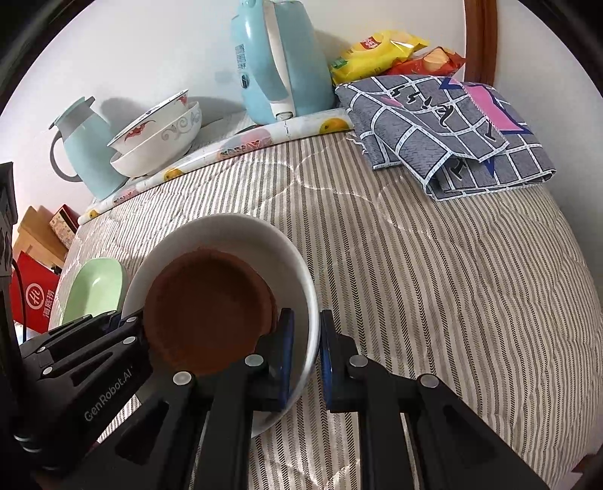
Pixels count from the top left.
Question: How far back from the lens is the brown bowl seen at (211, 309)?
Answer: 124 mm.

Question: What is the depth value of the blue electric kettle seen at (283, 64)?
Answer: 223 mm.

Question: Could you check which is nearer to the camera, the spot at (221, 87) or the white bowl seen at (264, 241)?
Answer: The white bowl seen at (264, 241).

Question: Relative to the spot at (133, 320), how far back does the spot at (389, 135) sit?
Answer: 91 mm.

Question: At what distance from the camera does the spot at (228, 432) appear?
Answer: 45 mm.

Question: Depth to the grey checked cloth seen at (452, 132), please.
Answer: 200 mm.

